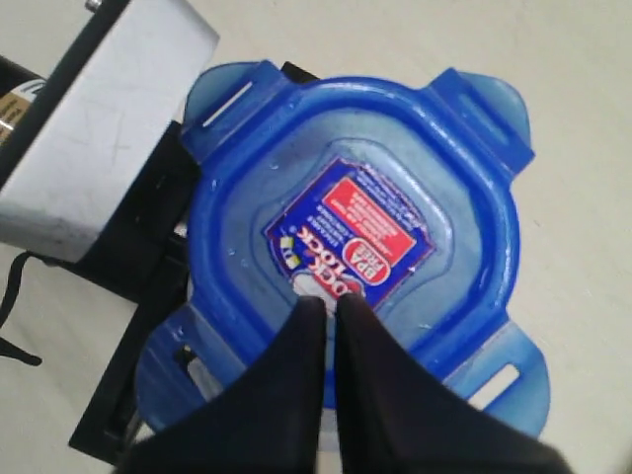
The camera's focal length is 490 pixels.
In the actual world, pixel (207, 133) is how far from pixel (408, 329)? Tell me briefly.
=> The distance separating pixel (207, 133) and pixel (408, 329) is roughly 7.9 centimetres.
How much distance separates the camera from pixel (574, 458)? Tell me briefly.
=> The camera is separated from pixel (574, 458) by 27.5 centimetres.
Could you check if pixel (160, 210) is closer to the camera than 8 centimetres? Yes or no?
=> no
Say how far pixel (160, 210) is from pixel (588, 316). Tell me briefly.
=> distance from pixel (160, 210) to pixel (588, 316) is roughly 26.0 centimetres
Find the distance between pixel (408, 329) and the camera. Tell me briefly.
=> Measured from the camera, pixel (408, 329) is 13.0 centimetres away.
What's the range from the camera to pixel (149, 25)? Tell me briefly.
=> The photo places pixel (149, 25) at a depth of 12.8 centimetres.
I want to know how far pixel (149, 25) is from pixel (267, 206). Tell me briefly.
=> Pixel (149, 25) and pixel (267, 206) are 5.7 centimetres apart.
camera to pixel (207, 133) distance pls
Tell me briefly.
=> Along the camera's viewing axis, pixel (207, 133) is 14.1 centimetres out.
